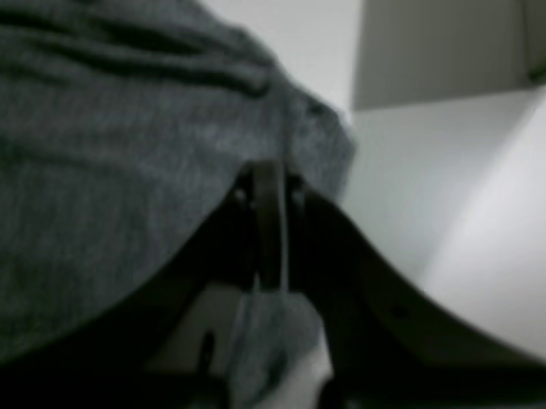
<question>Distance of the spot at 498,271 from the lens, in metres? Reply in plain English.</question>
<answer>Measured from the camera, the spot at 498,271 is 0.231m away.</answer>
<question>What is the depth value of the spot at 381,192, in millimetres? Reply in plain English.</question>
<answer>From the viewpoint of this photo, the spot at 381,192 is 226mm away.</answer>
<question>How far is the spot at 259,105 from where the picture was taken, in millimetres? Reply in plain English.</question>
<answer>The spot at 259,105 lies at roughly 225mm from the camera.</answer>
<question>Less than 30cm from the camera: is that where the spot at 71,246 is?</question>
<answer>Yes.</answer>
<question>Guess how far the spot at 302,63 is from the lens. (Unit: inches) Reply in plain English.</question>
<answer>The camera sees the spot at 302,63 at a depth of 9.3in.</answer>
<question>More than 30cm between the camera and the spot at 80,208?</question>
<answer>No.</answer>
